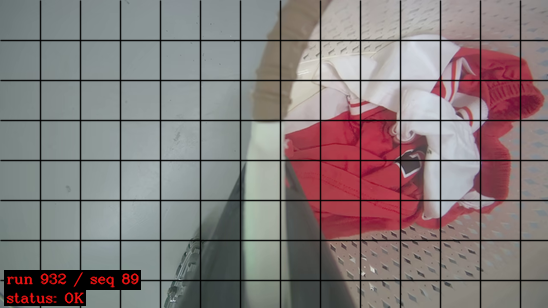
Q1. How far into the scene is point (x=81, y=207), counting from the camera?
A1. Roughly 22.5 centimeters.

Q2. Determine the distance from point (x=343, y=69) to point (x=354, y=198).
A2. 13.0 centimeters

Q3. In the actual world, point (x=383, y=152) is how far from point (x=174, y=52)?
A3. Best guess: 23.9 centimeters.

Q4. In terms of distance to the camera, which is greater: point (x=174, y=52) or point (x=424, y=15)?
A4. It's point (x=174, y=52).

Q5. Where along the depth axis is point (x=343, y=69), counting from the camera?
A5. The camera is 21.4 centimeters from point (x=343, y=69).

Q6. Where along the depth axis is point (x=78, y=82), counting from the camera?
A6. It's roughly 20.5 centimeters from the lens.

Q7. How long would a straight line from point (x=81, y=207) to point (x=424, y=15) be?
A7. That's roughly 38.8 centimeters.

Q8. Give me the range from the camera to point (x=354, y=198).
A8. Estimated at 20.3 centimeters.

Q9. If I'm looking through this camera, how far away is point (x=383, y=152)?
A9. About 21.6 centimeters.

